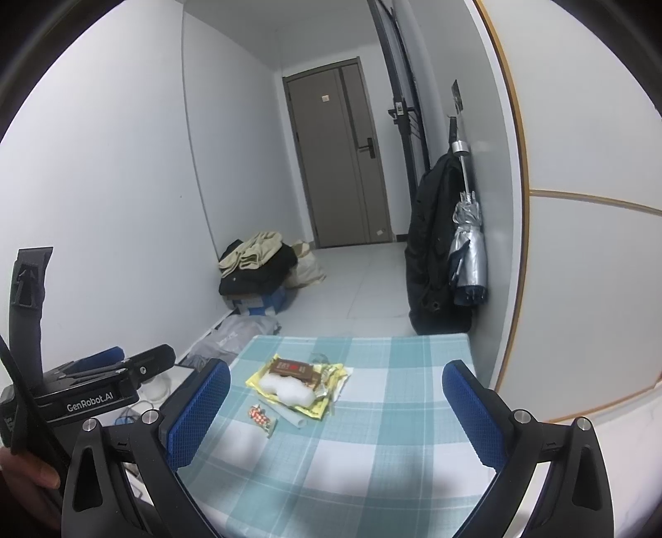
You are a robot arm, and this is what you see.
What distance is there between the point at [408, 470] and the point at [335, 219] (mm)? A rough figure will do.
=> 2630 millimetres
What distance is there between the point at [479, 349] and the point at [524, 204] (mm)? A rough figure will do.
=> 353 millimetres
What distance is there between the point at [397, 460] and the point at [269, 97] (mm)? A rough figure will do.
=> 2841 millimetres
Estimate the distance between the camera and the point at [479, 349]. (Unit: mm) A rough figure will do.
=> 509 millimetres
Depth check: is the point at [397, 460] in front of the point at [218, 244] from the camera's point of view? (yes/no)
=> yes
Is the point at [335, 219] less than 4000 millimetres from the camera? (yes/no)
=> yes
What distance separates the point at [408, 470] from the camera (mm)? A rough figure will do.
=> 228 millimetres
